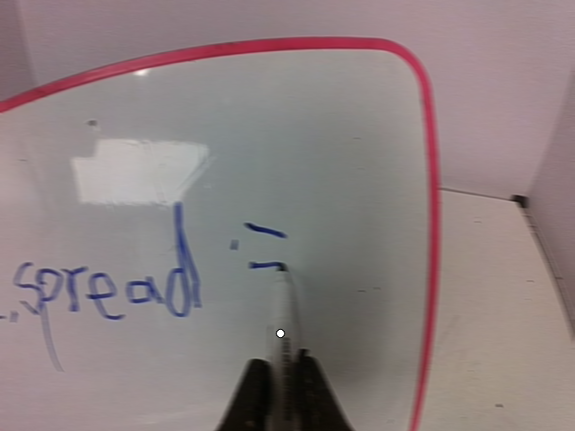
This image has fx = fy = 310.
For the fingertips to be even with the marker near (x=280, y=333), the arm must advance twelve millimetres.
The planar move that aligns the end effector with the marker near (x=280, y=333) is two millimetres left and seven millimetres up.
